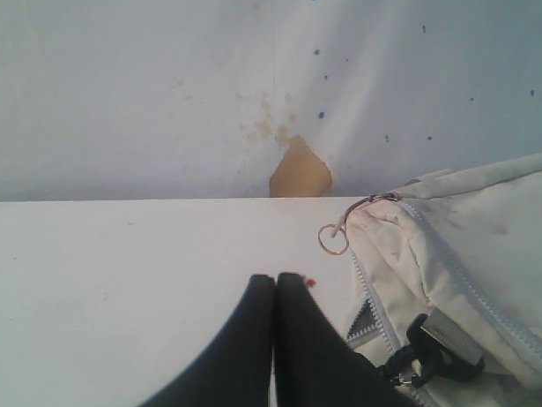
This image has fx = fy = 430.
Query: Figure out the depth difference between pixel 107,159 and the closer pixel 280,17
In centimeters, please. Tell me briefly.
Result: Looks like 12.3 cm.
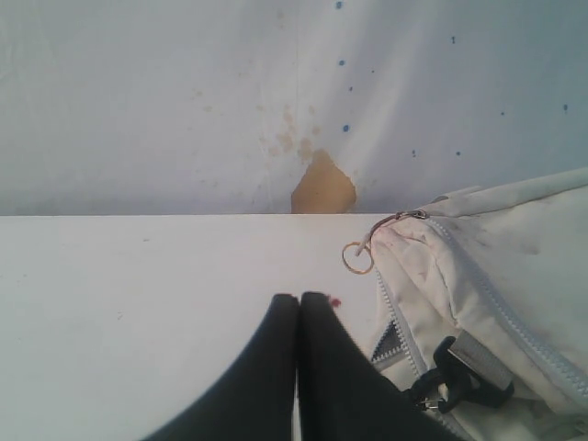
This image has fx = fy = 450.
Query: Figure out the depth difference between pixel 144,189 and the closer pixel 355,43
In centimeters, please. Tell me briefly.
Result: Looks like 12.1 cm.
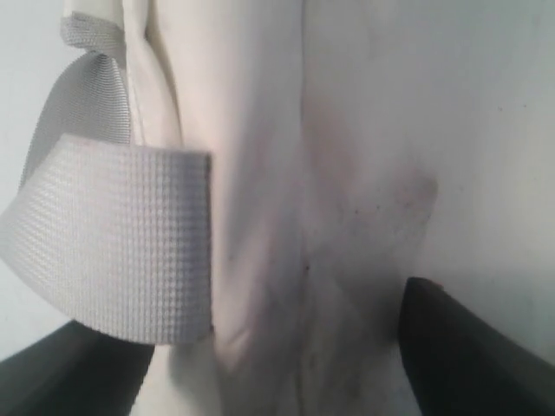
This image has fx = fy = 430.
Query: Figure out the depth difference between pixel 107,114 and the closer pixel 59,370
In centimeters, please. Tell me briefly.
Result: Looks like 12.3 cm.
